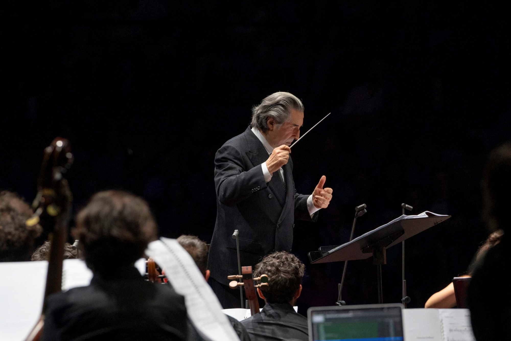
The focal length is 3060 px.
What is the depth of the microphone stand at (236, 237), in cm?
1367.3
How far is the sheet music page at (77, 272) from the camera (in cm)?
1258.1
